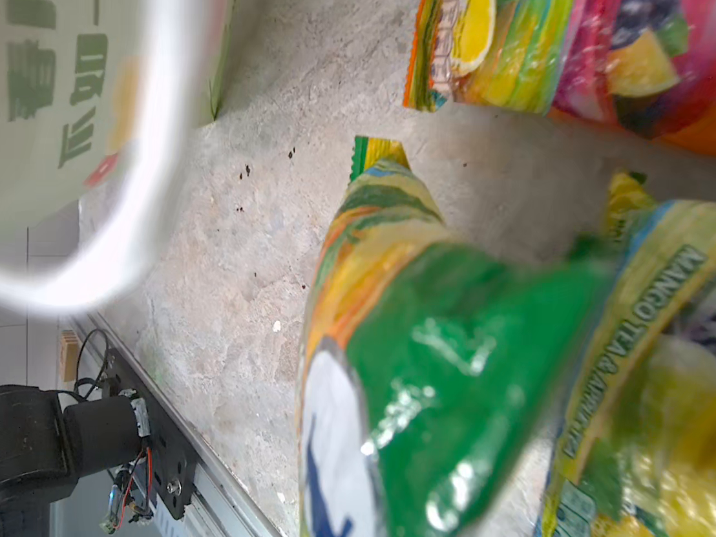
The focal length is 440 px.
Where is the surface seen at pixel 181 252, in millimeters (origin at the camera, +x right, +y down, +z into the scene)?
(-153, -11, 375)

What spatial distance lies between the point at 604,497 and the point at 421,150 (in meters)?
0.149

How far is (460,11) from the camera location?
0.536 ft

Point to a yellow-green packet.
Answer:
[417, 393]

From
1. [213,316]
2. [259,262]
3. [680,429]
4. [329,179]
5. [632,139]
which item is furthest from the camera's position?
[213,316]

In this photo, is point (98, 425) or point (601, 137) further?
point (98, 425)

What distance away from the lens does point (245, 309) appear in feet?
1.024

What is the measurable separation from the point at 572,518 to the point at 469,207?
117mm

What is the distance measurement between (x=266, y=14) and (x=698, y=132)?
24.9 centimetres

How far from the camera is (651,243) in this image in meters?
0.123

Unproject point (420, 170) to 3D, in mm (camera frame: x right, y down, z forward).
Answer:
(29, -41, 210)

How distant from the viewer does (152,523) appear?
1.392 ft

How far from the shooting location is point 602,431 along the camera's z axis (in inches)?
5.07

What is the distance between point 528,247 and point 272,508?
0.241 m

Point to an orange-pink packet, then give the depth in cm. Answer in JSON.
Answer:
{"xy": [687, 24], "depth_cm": 12.2}

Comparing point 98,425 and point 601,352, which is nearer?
point 601,352

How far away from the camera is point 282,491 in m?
0.285

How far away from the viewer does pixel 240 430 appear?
319 mm

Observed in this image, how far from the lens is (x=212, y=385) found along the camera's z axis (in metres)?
0.345
